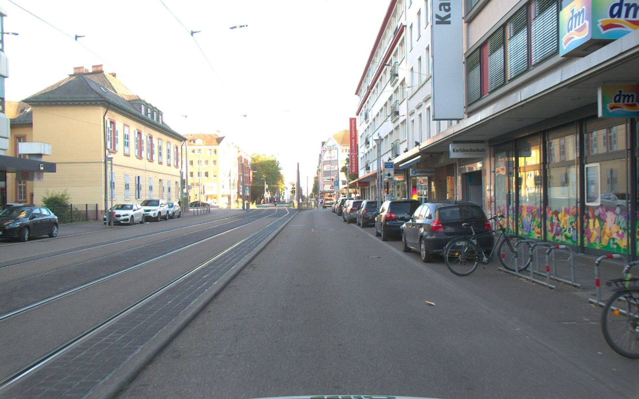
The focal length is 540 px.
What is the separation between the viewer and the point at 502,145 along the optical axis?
18.7m

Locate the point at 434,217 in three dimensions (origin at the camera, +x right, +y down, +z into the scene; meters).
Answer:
(2.64, 0.49, 12.95)

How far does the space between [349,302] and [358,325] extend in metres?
1.42

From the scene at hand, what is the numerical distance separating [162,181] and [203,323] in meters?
54.8

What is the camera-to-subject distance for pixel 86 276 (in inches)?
421

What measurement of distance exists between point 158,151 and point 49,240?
33.7 m

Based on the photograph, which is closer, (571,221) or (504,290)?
(504,290)

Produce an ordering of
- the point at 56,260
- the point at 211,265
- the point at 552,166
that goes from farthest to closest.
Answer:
the point at 552,166 → the point at 56,260 → the point at 211,265

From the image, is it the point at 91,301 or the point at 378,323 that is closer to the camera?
the point at 378,323

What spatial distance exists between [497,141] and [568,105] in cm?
641

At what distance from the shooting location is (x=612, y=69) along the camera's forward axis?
9.14 m

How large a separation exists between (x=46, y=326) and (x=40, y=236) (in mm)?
20531

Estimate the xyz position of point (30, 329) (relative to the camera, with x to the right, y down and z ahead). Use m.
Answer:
(-3.40, 1.47, 6.21)

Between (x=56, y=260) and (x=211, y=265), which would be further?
(x=56, y=260)

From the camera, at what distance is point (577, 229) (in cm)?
1359

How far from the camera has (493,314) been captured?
7387 millimetres

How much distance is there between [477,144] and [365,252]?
6737 millimetres

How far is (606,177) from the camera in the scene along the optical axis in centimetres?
1345

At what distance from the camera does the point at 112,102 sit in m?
43.3

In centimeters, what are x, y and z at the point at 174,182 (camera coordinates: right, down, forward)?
(-1787, -159, 6384)

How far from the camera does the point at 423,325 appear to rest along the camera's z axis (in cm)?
669

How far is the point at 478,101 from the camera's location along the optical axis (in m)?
20.6

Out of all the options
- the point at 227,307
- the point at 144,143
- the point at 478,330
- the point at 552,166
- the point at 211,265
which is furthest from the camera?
the point at 144,143
